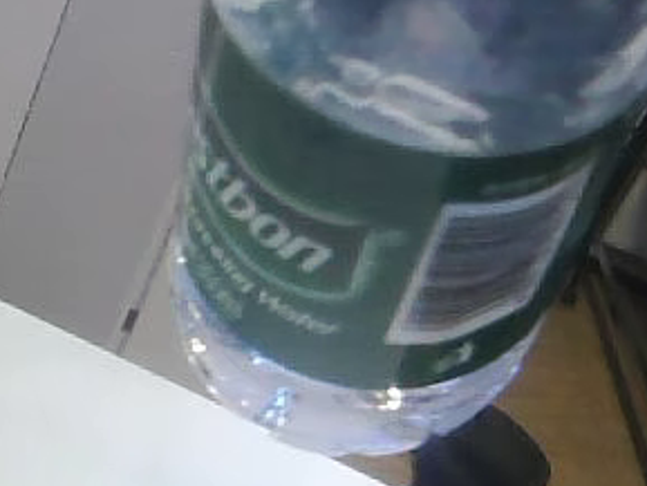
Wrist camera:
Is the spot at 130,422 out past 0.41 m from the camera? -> yes
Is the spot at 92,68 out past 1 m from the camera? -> yes
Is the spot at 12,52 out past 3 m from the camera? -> no
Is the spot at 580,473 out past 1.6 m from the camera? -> yes
